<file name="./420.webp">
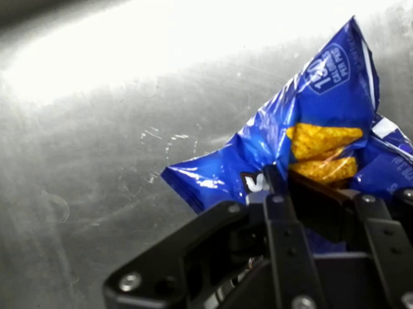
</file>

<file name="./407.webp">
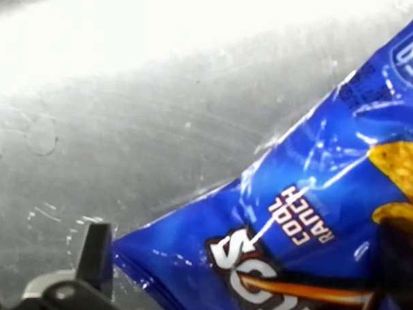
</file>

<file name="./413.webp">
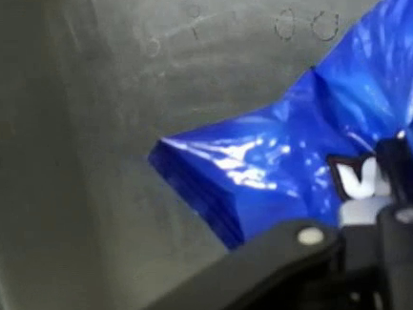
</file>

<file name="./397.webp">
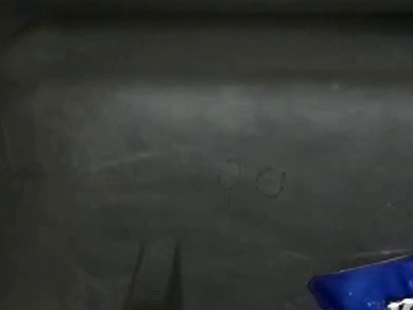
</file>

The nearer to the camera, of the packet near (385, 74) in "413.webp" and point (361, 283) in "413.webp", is point (361, 283) in "413.webp".
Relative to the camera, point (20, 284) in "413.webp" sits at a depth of 37.7 cm.
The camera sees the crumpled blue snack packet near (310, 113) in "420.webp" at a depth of 14.6 cm.
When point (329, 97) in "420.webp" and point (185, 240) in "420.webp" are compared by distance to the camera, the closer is point (185, 240) in "420.webp".
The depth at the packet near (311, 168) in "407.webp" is 16.4 cm.
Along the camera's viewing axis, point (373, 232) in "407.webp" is 15.9 cm out.
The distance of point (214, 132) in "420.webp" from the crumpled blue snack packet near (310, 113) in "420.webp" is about 8.4 cm.
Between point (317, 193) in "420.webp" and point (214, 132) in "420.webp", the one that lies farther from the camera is point (214, 132) in "420.webp".
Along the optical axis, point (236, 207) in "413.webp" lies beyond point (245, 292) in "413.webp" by 5.5 cm.
